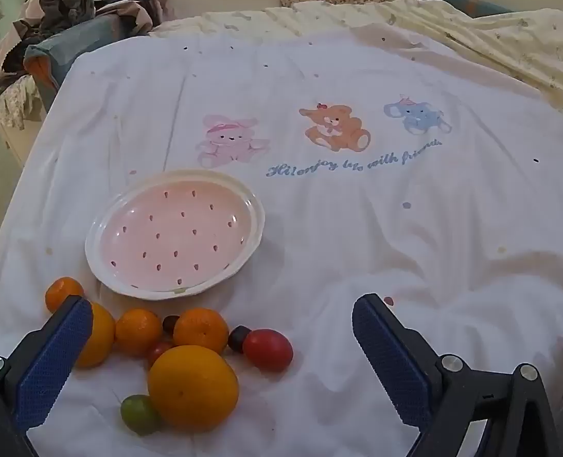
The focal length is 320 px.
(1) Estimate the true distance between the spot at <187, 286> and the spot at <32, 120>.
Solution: About 86.8cm.
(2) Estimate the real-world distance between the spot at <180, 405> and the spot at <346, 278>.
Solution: About 18.6cm.
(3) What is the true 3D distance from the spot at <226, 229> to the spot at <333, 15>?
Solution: About 105.6cm.
